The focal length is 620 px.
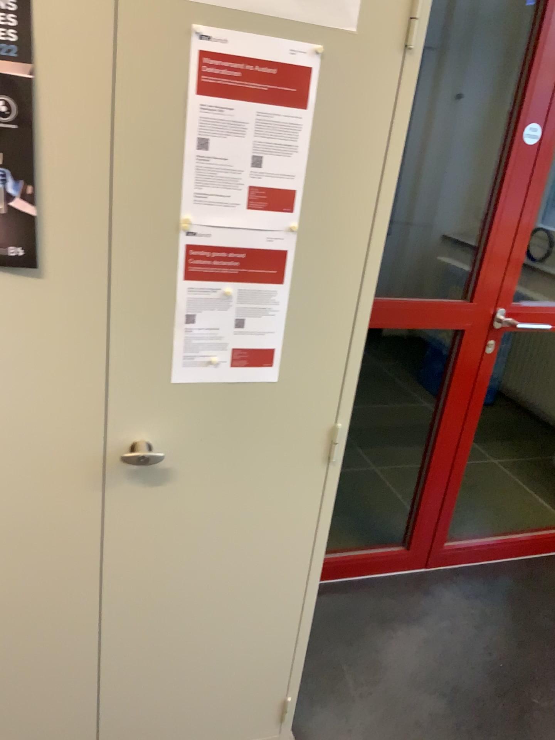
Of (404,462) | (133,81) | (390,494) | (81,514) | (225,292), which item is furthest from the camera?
(404,462)

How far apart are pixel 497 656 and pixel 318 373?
1.44 meters

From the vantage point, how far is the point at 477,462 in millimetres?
3383

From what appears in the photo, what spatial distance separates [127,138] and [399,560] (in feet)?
6.28

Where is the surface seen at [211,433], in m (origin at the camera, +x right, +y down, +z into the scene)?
(-0.13, 0.14, 1.23)

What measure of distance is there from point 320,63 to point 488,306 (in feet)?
4.11

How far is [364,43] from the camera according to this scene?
1.01 meters

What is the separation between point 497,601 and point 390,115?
76.2 inches

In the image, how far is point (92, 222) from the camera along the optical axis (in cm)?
100

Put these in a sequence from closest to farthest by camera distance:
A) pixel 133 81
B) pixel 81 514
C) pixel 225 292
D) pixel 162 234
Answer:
pixel 133 81 → pixel 162 234 → pixel 225 292 → pixel 81 514

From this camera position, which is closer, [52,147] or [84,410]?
[52,147]

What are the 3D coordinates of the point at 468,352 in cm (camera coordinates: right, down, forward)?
(65, -3, 210)

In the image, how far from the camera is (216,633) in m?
1.45

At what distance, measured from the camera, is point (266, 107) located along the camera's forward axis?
1010 millimetres

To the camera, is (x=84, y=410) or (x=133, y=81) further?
(x=84, y=410)

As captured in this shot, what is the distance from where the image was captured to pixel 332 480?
4.44 ft

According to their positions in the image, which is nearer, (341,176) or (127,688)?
(341,176)

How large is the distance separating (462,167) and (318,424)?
396 cm

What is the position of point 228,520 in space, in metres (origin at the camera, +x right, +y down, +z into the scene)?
(-0.10, 0.34, 1.33)

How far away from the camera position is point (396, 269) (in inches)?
183

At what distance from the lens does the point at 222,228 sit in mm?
1071

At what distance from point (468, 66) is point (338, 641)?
414 centimetres

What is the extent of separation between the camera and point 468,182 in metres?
4.64
